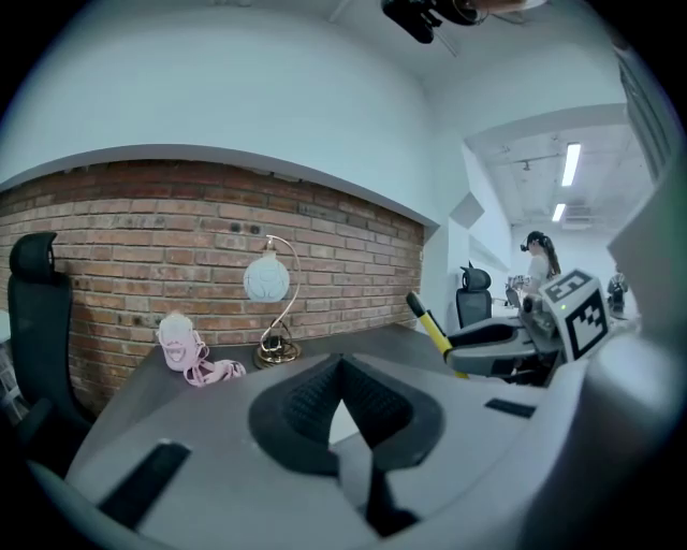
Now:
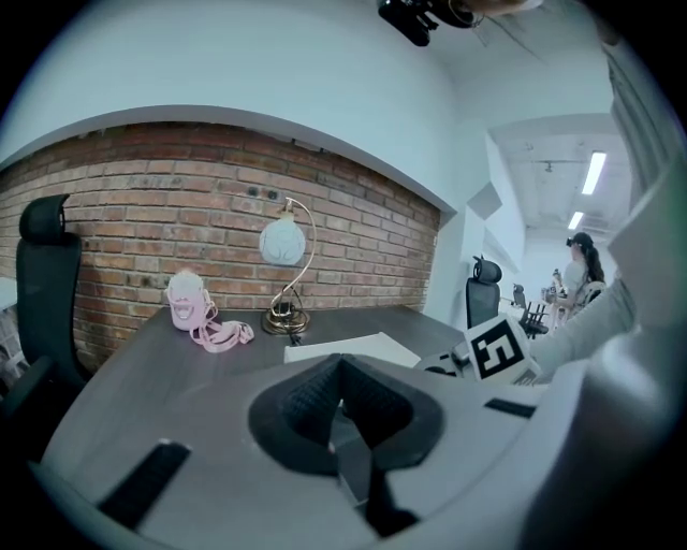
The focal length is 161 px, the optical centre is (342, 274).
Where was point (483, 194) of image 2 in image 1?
[464, 205]
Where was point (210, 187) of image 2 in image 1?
[193, 225]
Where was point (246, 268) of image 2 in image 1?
[234, 303]
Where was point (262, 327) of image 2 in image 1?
[254, 363]
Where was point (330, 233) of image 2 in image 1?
[315, 262]
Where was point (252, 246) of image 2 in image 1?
[238, 282]
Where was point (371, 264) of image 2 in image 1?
[360, 287]
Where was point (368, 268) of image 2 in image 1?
[357, 291]
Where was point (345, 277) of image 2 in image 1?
[333, 303]
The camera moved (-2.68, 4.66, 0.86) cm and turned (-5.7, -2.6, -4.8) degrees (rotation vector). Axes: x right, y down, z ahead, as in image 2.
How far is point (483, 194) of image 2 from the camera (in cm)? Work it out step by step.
Same point in image 1: (464, 205)
Lens distortion: too large to triangulate
Estimated depth ≈ 79.5 cm
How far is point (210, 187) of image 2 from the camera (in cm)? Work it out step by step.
Same point in image 1: (193, 225)
Lens distortion: too large to triangulate
Estimated depth ≈ 43.0 cm
